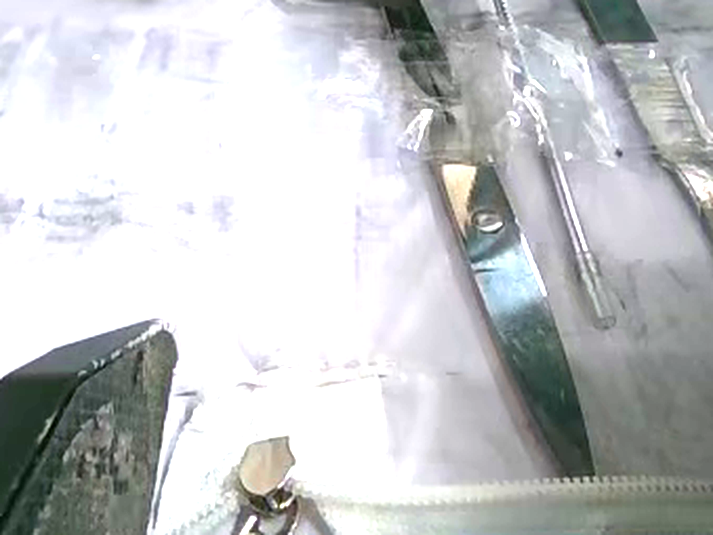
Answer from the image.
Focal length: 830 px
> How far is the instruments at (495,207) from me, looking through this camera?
About 5.0 inches
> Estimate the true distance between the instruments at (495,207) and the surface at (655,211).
About 1.0 inches
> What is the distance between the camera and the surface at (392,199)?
About 5.1 inches
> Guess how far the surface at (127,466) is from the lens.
About 3.2 inches
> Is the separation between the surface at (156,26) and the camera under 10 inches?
Yes
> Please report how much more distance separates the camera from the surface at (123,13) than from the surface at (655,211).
About 1.5 inches
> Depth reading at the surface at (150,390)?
About 3.4 inches
